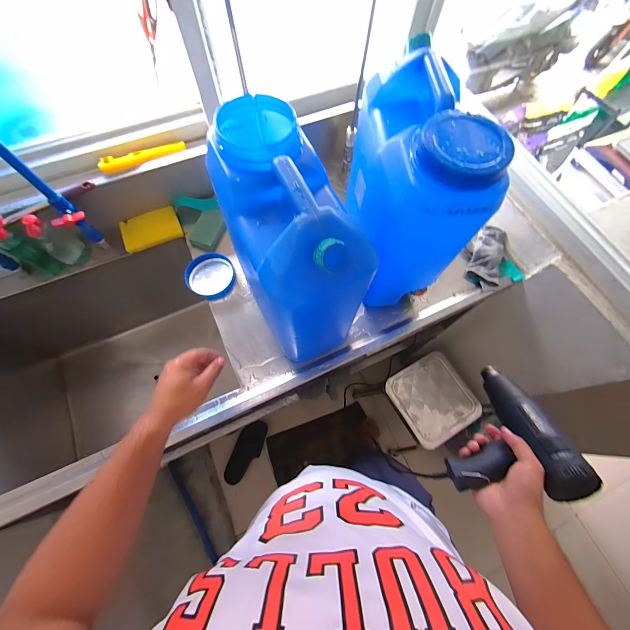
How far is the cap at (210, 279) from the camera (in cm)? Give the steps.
Edge pixels: (184, 277), (236, 277)
Real size ≈ 13.8 cm
Size in the image = 236 − 184 = 52 px
Focal length ≈ 290 px
Distance = focal length × real size / size in the image = 290 × 13.8 / 52 = 77.0 cm
